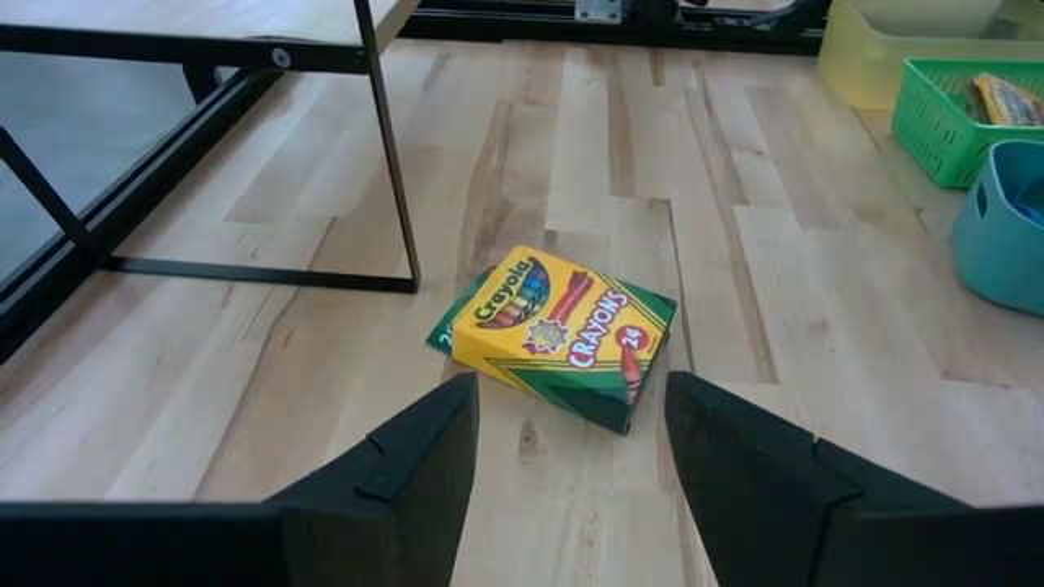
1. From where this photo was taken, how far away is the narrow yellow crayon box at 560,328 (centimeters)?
I'd estimate 26.4 centimeters.
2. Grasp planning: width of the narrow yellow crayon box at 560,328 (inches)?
Best guess: 3.8 inches.
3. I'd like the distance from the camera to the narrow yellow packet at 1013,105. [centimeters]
About 38.9 centimeters.
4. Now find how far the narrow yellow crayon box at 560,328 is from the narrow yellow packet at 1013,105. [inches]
I'd say 15.7 inches.
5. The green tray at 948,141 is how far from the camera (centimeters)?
Somewhere near 37.9 centimeters.
